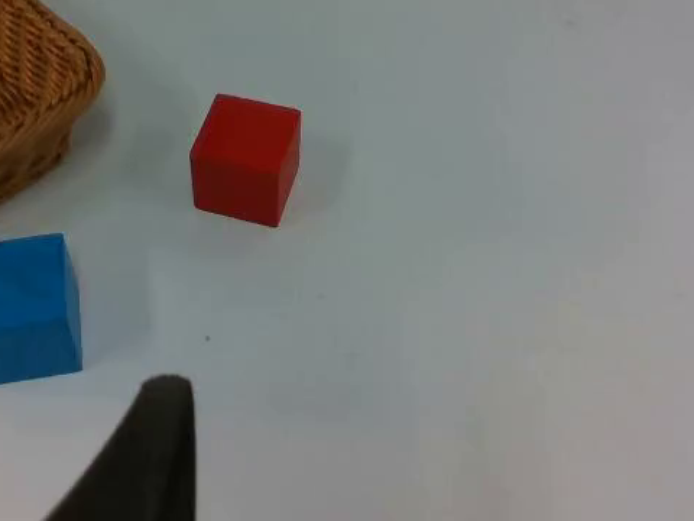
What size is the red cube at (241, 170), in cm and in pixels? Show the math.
Actual size ≈ 6.5 cm
Edge pixels: (231, 216), (258, 102)
Apparent size = sqrt((258 - 231)^2 + (216 - 102)^2) = 117 px
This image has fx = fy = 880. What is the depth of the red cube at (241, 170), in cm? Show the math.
Distance from the camera = focal length * actual size / apparent size = 880 * 6.5 / 117 = 48.9 cm
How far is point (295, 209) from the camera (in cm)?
50.2
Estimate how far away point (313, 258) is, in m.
0.48
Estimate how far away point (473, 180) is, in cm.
51.4
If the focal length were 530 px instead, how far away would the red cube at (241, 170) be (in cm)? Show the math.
Distance from the camera = focal length * actual size / apparent size = 530 * 6.5 / 117 = 29.4 cm
